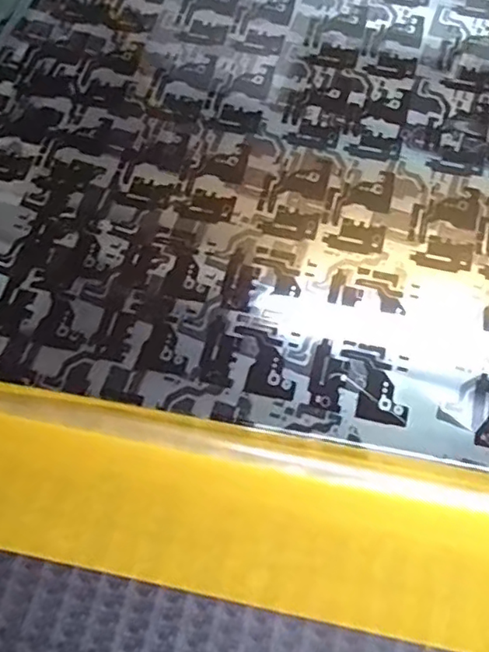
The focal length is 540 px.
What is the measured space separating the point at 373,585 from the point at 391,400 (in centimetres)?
7.8

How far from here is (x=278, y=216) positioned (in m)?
0.305

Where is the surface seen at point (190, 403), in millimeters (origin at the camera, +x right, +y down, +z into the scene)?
(-24, 34, 300)

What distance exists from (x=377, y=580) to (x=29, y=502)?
168 mm

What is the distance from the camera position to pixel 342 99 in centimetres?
30.6

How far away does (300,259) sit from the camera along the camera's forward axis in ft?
0.978

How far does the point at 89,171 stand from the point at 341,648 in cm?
27.2

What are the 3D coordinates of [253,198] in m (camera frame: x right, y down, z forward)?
(0.006, -0.076, 0.308)

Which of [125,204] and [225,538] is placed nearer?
[225,538]

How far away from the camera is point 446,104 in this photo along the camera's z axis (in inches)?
11.54

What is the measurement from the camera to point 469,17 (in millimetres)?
297

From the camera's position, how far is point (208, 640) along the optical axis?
0.284 meters

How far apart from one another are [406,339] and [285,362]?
0.064 m

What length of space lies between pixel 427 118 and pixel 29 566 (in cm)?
30.3

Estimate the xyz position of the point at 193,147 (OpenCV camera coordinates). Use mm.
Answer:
(-31, -109, 319)

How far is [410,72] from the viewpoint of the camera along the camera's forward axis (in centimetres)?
30.1

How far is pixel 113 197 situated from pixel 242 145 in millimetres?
80

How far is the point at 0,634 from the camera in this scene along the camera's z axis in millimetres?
303

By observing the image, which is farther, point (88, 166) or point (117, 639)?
point (88, 166)

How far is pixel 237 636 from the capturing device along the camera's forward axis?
0.282 metres

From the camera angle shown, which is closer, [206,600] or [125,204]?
[206,600]
